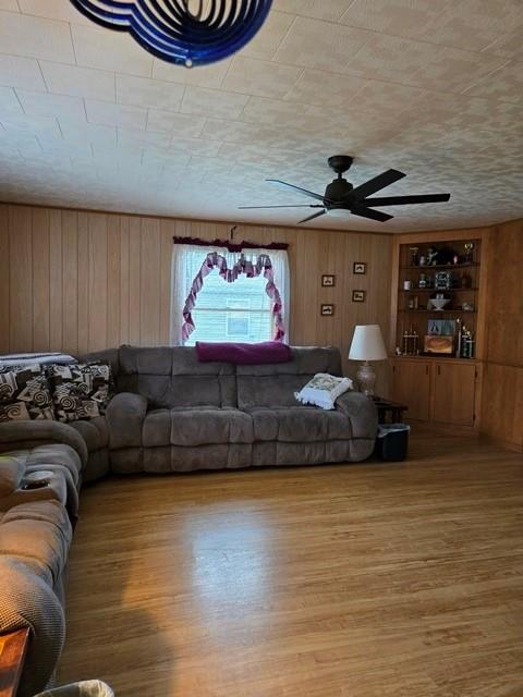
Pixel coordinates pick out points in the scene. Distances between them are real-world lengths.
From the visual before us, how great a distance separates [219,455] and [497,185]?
311 cm

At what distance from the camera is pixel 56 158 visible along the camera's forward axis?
3.28 metres

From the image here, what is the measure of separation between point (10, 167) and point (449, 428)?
502 cm

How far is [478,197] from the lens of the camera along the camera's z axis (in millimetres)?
4062

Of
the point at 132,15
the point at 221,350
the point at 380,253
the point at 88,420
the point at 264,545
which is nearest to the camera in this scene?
the point at 132,15

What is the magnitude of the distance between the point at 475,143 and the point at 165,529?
119 inches

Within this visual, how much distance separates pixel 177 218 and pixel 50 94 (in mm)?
2802

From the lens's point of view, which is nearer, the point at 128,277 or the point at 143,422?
the point at 143,422

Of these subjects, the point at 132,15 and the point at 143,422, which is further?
the point at 143,422

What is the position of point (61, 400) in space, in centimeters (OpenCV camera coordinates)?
(-162, 42, 381)

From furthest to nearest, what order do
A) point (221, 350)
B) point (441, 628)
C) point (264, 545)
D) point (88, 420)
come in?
point (221, 350) > point (88, 420) > point (264, 545) > point (441, 628)

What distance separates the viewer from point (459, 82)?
2.13 meters

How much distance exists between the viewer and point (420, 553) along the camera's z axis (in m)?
2.65

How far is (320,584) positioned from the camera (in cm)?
232

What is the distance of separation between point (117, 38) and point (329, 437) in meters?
3.28

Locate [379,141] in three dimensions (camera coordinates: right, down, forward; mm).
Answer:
(718, -1261, 2855)

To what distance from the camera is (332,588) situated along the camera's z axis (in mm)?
2291

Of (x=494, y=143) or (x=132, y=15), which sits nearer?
(x=132, y=15)

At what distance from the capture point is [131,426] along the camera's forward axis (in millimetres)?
3756

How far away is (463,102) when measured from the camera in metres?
2.33

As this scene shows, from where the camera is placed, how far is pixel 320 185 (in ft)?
12.8

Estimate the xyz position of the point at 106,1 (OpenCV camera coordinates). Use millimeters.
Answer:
(-387, -864, 1171)

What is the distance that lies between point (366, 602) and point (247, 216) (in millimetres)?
3869
